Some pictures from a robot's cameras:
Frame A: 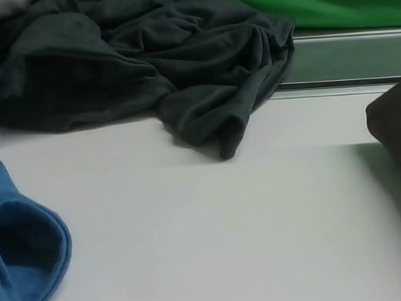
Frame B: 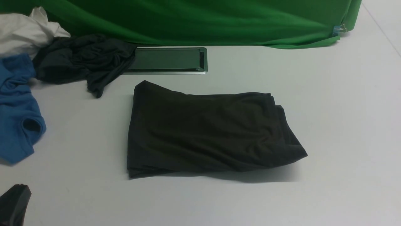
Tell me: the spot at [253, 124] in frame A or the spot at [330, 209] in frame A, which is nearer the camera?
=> spot at [330, 209] in frame A
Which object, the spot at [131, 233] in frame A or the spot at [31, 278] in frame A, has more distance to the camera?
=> spot at [131, 233] in frame A
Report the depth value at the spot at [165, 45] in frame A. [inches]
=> 21.1
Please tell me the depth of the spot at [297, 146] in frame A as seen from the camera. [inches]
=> 19.7
